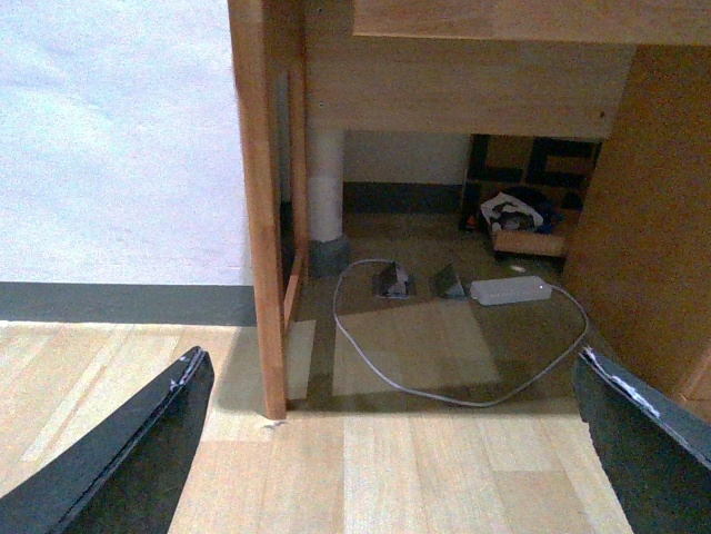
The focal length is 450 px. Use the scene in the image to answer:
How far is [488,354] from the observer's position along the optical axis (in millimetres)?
934

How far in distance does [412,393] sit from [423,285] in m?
0.38

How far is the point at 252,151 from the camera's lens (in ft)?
1.74

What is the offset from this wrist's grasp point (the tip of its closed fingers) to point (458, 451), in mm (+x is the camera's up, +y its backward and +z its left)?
(-267, -617, -159)

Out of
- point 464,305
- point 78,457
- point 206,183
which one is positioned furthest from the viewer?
point 464,305

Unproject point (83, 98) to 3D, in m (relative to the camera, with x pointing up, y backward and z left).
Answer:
(0.309, -0.778, 0.480)

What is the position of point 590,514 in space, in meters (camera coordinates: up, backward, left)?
(-0.347, -0.633, -0.340)

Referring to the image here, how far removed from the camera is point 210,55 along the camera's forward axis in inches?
29.01

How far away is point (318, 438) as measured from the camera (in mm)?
737

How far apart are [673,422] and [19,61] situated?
38.93 inches

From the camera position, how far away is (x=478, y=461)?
2.299ft

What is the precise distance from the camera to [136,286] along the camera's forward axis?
980mm

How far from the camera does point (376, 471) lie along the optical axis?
0.69 metres

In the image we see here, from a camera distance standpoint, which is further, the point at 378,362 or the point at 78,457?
the point at 378,362

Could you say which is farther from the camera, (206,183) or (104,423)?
(206,183)

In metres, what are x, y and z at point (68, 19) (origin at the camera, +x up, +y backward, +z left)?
(0.409, -0.709, 0.462)

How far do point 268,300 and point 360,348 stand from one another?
0.35 metres

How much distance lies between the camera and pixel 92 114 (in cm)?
79.4

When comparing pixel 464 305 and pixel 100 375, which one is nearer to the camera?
pixel 100 375

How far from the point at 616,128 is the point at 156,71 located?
979mm

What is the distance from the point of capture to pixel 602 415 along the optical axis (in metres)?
0.09

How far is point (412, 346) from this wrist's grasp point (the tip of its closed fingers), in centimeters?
86.7

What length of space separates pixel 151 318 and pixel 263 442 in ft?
1.54

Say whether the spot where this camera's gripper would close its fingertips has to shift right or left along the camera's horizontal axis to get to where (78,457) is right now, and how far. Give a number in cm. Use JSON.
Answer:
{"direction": "left", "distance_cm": 5.3}

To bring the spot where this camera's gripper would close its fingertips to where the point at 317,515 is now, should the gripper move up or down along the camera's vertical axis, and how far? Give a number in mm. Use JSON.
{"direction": "down", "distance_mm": 319}

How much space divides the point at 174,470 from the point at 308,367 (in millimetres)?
806

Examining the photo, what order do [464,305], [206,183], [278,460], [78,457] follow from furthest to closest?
[464,305], [206,183], [278,460], [78,457]
